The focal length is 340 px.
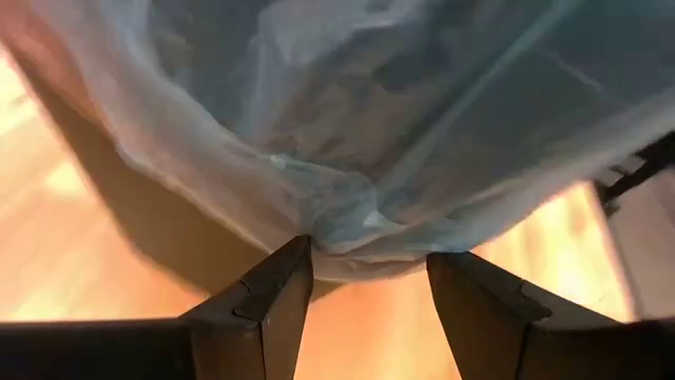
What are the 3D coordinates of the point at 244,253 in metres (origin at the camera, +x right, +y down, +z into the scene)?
(-0.068, 0.043, 0.242)

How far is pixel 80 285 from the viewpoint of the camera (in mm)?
195

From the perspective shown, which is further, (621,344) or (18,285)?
(18,285)

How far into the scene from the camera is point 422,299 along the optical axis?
27.7 centimetres

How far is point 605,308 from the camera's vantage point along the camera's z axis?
14.00 inches

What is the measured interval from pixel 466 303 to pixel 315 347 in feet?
0.562

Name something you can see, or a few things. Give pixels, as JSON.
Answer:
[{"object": "bunched liner", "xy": [348, 158]}]

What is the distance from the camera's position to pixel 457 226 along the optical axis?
0.315 ft

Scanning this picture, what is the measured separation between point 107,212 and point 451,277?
0.229 metres

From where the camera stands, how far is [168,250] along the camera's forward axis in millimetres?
225

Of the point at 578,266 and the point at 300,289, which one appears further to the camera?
the point at 578,266

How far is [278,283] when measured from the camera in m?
0.072

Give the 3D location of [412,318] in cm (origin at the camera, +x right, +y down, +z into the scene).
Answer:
(5.6, 9.7, 26.4)

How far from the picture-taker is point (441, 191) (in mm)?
95

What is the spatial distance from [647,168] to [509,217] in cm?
96.1

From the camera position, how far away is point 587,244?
0.412 metres

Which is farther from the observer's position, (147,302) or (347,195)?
(147,302)

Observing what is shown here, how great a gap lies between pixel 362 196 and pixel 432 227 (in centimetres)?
2.2
